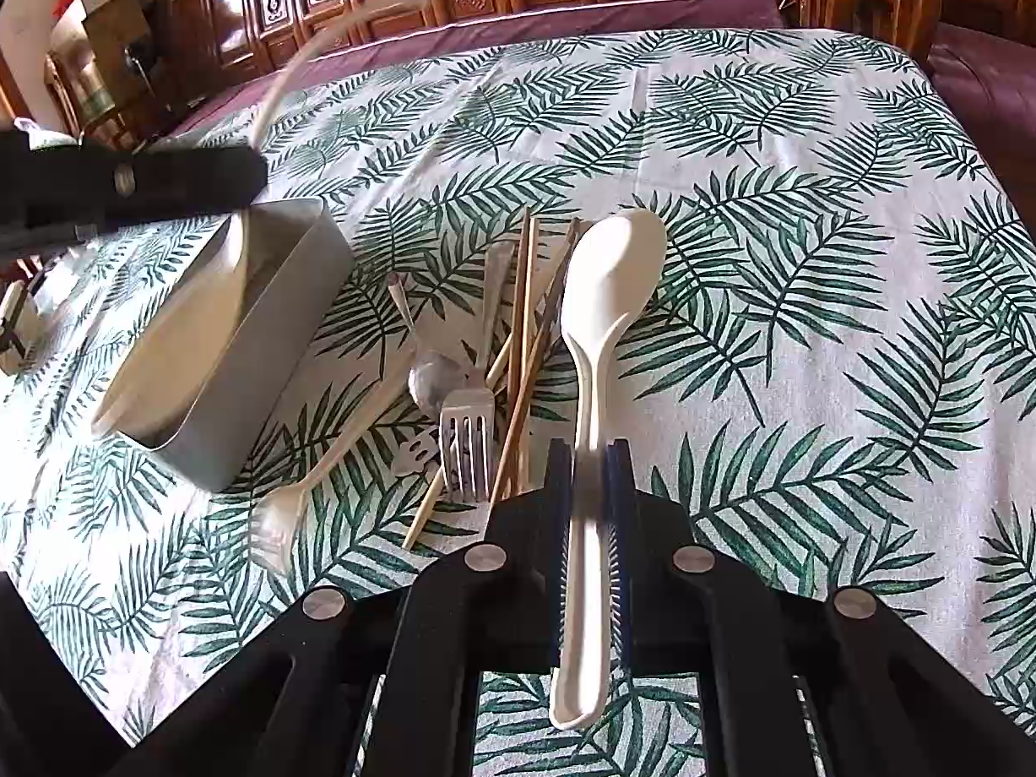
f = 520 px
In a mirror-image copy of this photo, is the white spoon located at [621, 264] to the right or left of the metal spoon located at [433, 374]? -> Left.
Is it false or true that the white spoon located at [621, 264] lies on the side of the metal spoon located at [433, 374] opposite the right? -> False.
